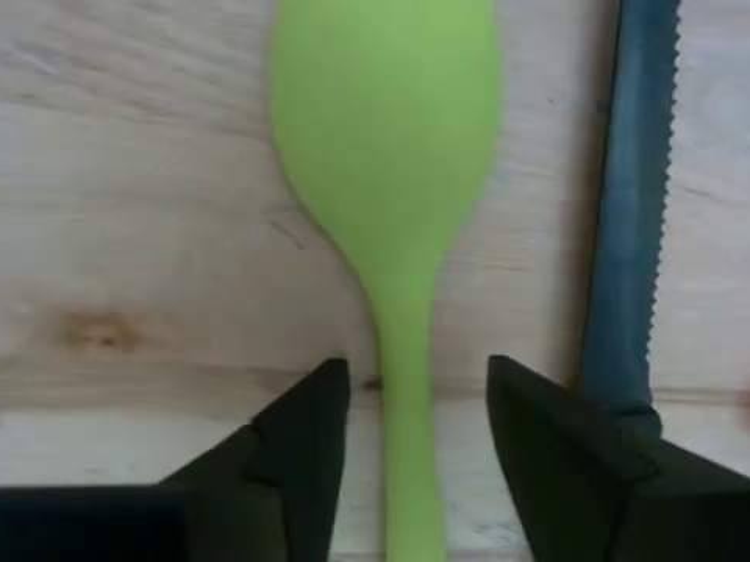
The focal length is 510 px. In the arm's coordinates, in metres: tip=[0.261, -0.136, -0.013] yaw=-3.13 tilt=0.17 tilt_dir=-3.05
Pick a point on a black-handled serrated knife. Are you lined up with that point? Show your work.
Black-handled serrated knife: at (628, 203)
Where the gripper would land: (410, 374)
Error right in the picture ≈ 0.044 m
Error up in the picture ≈ 0.036 m
Picture right, in the arm's axes = (cos(yaw), sin(yaw)) = (cos(-3.13), sin(-3.13)) = (-1.000, -0.012)
Picture up, in the arm's axes = (-sin(yaw), cos(yaw)) = (0.012, -1.000)
Move = error right * picture right + error up * picture up = 0.044 * (-1.000, -0.012) + 0.036 * (0.012, -1.000) = (-0.044, -0.037) m
New position = tip + move = (0.261, -0.136) + (-0.044, -0.037) = (0.217, -0.173) m
Distance to move = sqrt((-0.044)^2 + (-0.037)^2) = 0.057 m
Lined up (within 0.02 m)? 0.057 >= 0.02, so no
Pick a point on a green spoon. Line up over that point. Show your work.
Green spoon: at (385, 141)
Where the gripper would land: (410, 374)
Error right in the picture ≈ -0.006 m
Error up in the picture ≈ 0.049 m
Picture right, in the arm's axes = (cos(yaw), sin(yaw)) = (cos(-3.13), sin(-3.13)) = (-1.000, -0.012)
Picture up, in the arm's axes = (-sin(yaw), cos(yaw)) = (0.012, -1.000)
Move = error right * picture right + error up * picture up = -0.006 * (-1.000, -0.012) + 0.049 * (0.012, -1.000) = (0.007, -0.049) m
New position = tip + move = (0.261, -0.136) + (0.007, -0.049) = (0.268, -0.185) m
Distance to move = sqrt(0.007^2 + (-0.049)^2) = 0.049 m
Lined up already (within 0.02 m)? 0.049 >= 0.02, so no
